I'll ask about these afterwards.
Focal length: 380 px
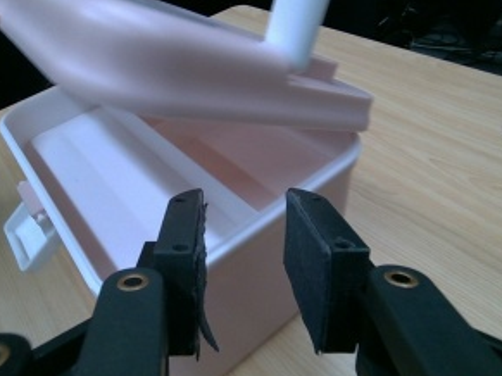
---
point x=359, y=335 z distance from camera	3.0in
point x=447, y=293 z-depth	11.0in
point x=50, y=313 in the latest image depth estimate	11.2in
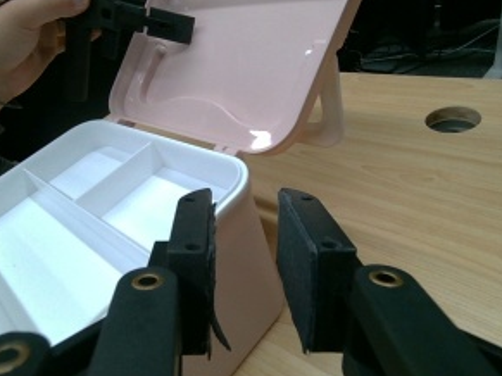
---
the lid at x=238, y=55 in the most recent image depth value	11.7in
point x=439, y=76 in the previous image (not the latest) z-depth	19.2in
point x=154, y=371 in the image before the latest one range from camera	1.9in
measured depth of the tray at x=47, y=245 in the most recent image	10.0in
